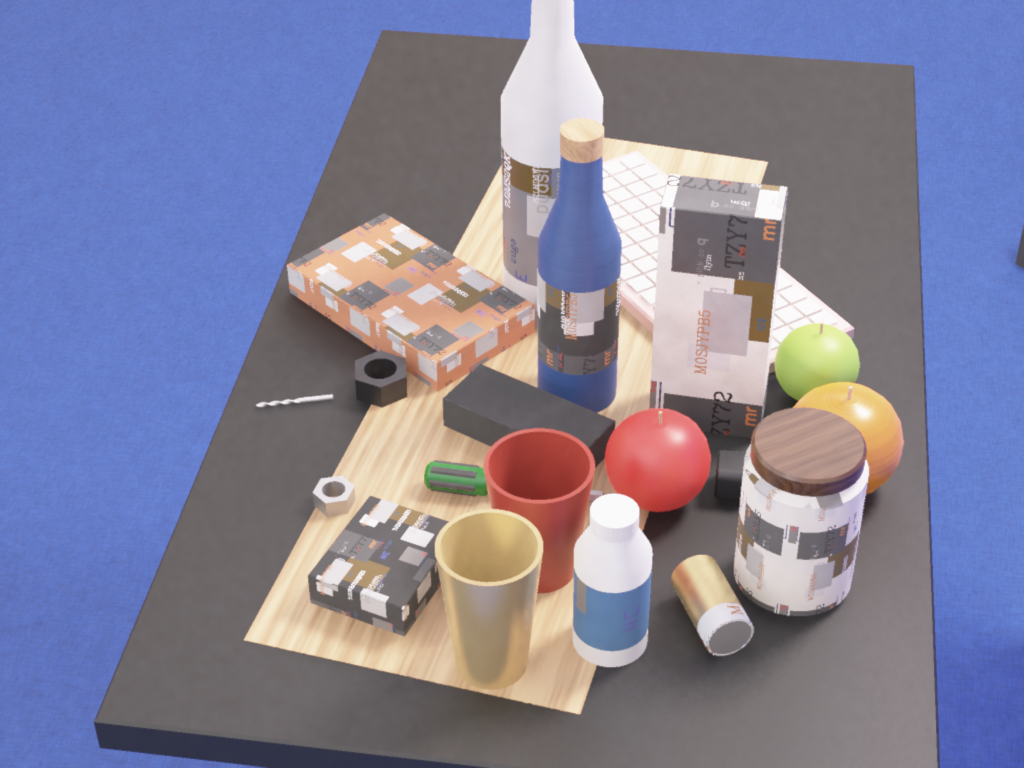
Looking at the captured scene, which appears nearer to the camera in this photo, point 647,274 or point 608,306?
point 608,306

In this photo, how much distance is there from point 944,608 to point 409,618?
4.145 ft

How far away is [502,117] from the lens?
1.36 metres

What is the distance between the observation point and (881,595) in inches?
48.19

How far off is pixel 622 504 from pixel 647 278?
1.268ft

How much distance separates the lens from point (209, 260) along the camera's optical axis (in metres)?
2.88

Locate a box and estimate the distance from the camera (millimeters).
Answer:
[716,300], 1273 millimeters

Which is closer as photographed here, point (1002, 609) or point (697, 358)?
point (697, 358)

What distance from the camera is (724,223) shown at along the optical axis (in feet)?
4.04

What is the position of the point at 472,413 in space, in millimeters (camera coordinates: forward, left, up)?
(1331, 29, -21)

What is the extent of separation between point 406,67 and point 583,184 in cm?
56.1

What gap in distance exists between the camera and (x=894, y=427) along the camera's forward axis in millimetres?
1262

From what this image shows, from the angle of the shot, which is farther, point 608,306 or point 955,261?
point 955,261

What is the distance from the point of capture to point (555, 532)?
118.3cm

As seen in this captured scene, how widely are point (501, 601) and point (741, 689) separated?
0.18m

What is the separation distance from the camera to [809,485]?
1.13 metres

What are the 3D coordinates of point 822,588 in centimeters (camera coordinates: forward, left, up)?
(118.9, -20.2, -13.3)

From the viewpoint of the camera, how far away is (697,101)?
1714 mm
